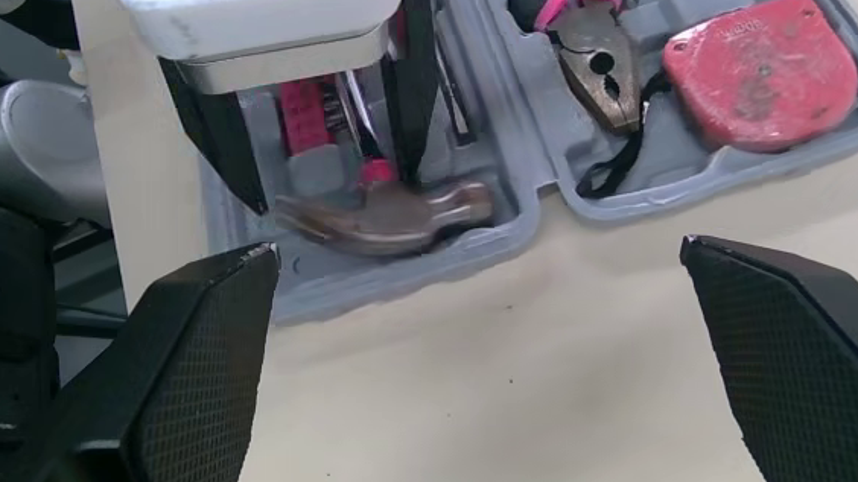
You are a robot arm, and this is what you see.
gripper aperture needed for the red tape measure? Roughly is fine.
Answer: 6 cm.
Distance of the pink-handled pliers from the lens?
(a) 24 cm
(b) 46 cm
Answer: a
